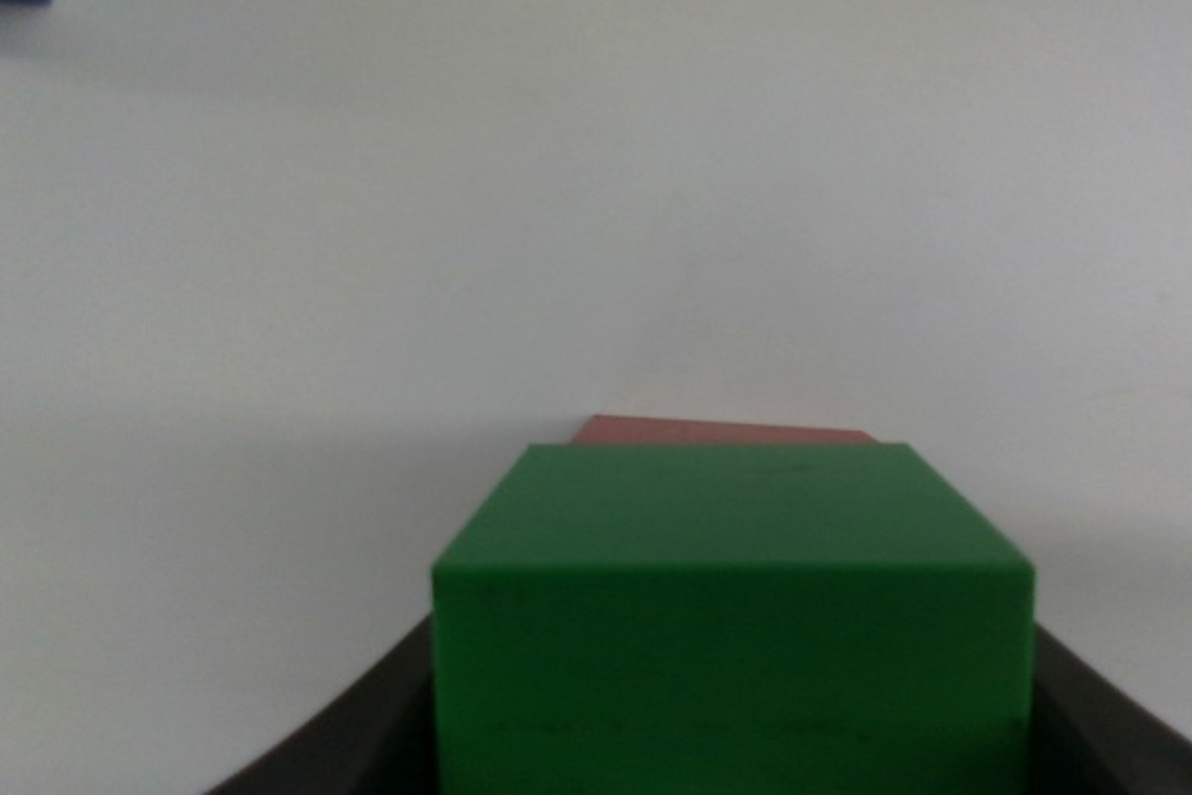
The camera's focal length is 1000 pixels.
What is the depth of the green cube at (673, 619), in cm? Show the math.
Real size ≈ 5.4 cm
Opposite edges: (433, 619), (1031, 619)
Size in pixels = 1031 − 433 = 598 px
Distance = focal length × real size / size in pixels = 1000 × 5.4 / 598 = 9.0 cm
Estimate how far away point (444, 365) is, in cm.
16.9
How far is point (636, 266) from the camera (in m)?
0.170
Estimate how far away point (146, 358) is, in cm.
16.6
